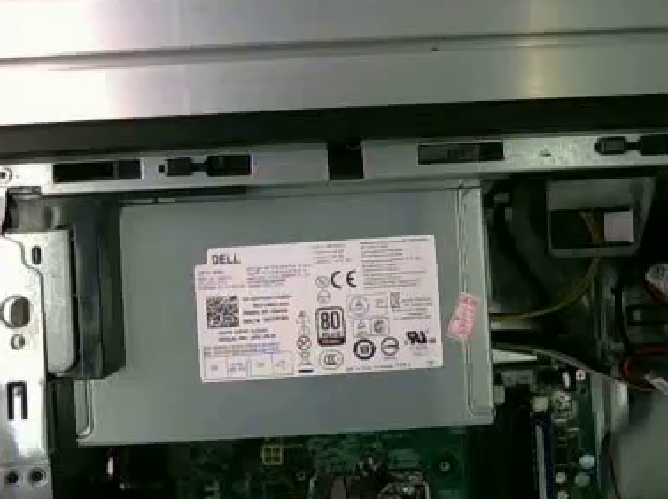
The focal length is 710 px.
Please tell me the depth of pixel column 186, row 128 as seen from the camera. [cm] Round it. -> 21 cm
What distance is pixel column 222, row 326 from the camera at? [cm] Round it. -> 22 cm
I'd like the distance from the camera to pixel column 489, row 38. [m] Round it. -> 0.39 m
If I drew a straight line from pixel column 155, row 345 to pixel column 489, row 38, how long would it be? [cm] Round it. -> 27 cm
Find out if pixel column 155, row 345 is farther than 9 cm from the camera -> yes
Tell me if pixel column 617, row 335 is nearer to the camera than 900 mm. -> yes
